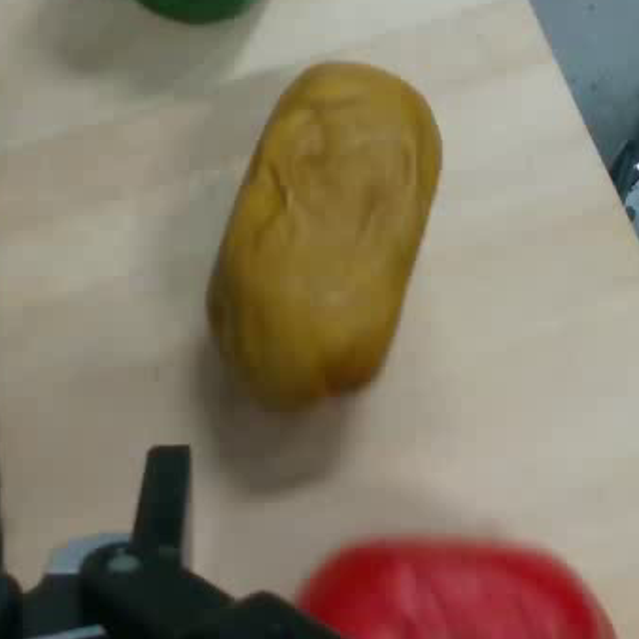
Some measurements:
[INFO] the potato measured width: 45 mm
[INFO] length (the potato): 90 mm
